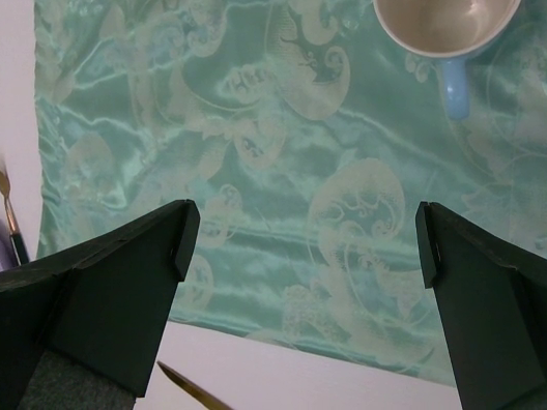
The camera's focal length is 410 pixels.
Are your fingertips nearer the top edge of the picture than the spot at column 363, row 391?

Yes.

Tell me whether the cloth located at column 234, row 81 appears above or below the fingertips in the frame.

In the frame, the cloth located at column 234, row 81 is above the fingertips.

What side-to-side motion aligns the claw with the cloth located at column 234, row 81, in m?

It's 0.077 metres to the left.

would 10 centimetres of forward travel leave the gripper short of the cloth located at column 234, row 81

Yes

